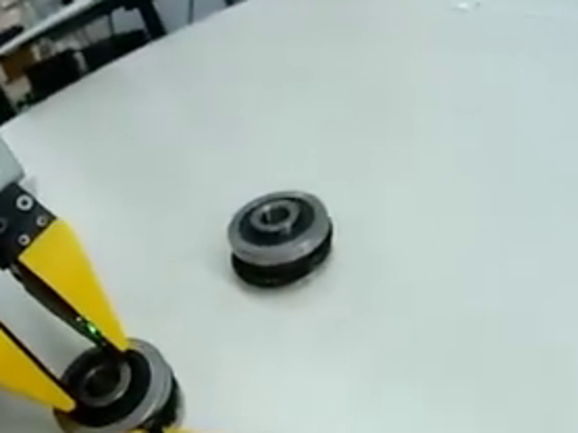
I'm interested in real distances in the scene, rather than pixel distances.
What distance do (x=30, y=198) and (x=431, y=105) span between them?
9.50 inches

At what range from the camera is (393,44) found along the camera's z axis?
14.98 inches

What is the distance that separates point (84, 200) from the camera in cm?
26.5

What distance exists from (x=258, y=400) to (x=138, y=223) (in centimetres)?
13.3

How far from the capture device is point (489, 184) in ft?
0.66

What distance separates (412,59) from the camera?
0.34 m

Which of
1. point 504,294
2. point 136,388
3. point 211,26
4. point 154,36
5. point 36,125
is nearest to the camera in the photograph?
point 136,388

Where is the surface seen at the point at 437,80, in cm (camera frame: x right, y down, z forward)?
(11.5, -9.6, 30.2)

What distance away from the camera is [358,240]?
18.9 centimetres

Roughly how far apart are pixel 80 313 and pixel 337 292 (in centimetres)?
9.4

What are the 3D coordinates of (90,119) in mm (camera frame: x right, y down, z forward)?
(-194, -98, 398)

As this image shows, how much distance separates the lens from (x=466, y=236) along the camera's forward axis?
0.18 m

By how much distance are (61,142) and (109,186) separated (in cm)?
14.1

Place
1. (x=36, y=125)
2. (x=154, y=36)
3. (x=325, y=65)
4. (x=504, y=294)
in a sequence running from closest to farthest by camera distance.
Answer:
1. (x=504, y=294)
2. (x=325, y=65)
3. (x=36, y=125)
4. (x=154, y=36)

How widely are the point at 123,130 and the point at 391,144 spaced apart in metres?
0.23

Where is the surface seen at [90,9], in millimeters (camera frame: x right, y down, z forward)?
(-317, -359, 633)

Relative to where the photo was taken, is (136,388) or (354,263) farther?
(354,263)

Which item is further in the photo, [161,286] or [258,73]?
[258,73]

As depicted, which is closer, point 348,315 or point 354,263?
point 348,315

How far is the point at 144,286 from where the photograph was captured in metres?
0.19

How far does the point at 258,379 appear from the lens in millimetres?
142

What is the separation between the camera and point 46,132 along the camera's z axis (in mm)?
407

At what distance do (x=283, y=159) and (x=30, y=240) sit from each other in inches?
6.25
